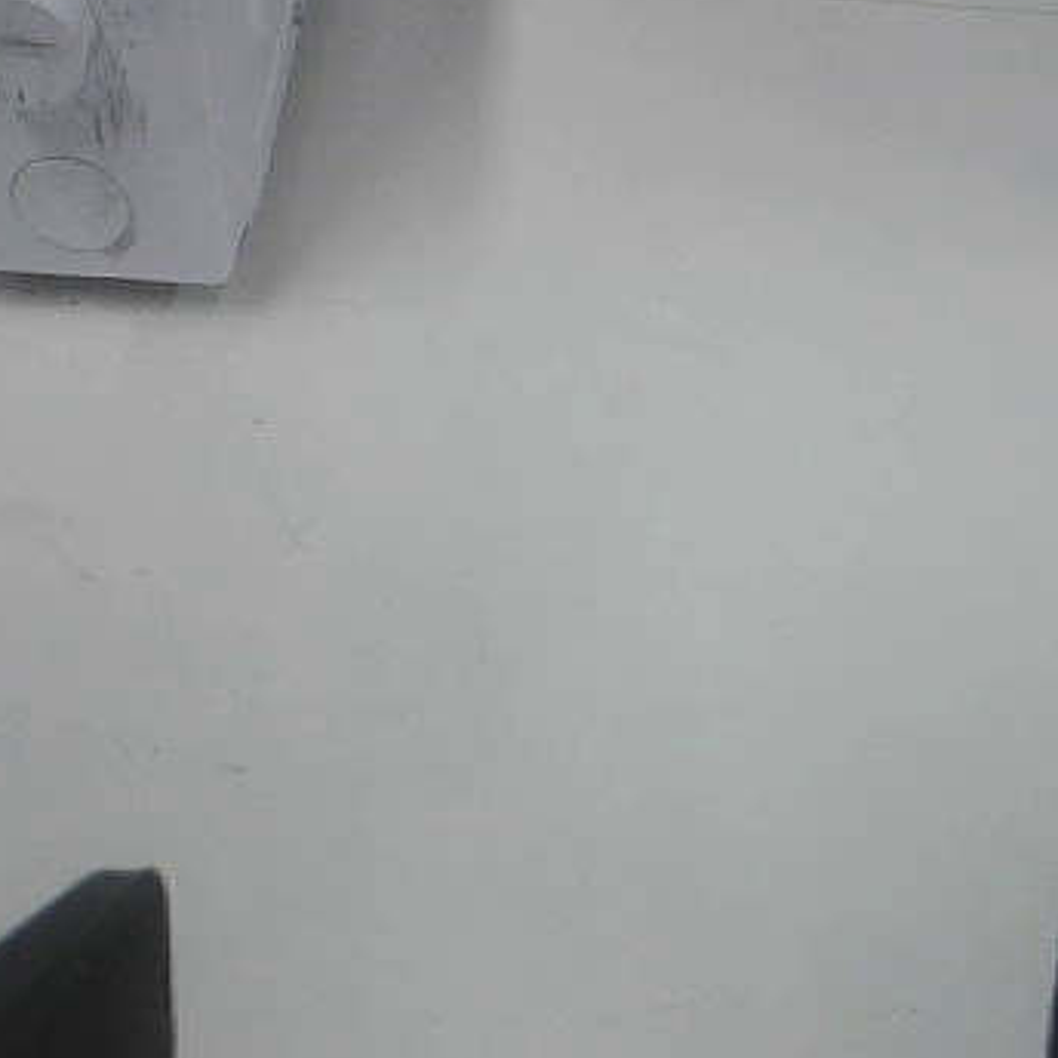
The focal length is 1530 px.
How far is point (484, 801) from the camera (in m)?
0.409
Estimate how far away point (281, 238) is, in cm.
55.2
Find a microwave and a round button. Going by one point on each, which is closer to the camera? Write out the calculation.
Microwave: pixel (56, 72), depth: about 42.9 cm
Round button: pixel (72, 201), depth: about 48.1 cm
Depths: 42.9 < 48.1
Closer to the camera: microwave
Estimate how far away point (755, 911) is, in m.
0.395
